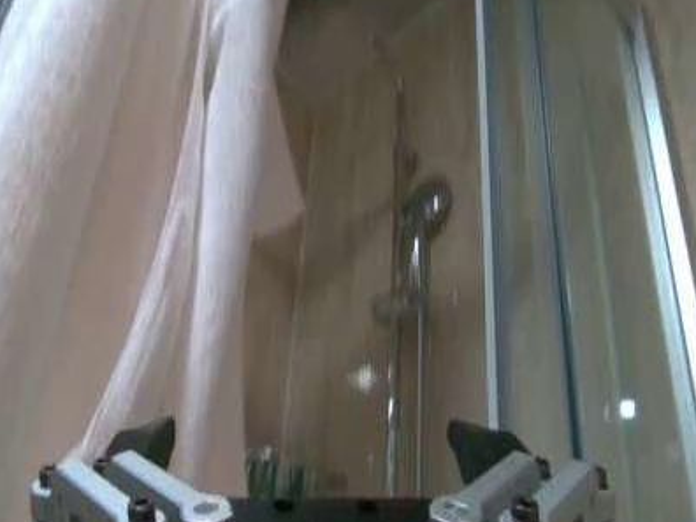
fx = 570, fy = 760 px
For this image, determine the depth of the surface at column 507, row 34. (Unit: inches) 27.2 inches
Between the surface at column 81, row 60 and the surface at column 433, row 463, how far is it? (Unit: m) 0.894 meters
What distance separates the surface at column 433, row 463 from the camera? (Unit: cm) 105.9 centimeters
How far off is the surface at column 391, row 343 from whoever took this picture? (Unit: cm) 122.8 centimeters
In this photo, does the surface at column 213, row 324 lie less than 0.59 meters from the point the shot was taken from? yes
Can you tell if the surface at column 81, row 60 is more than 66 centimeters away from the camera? no
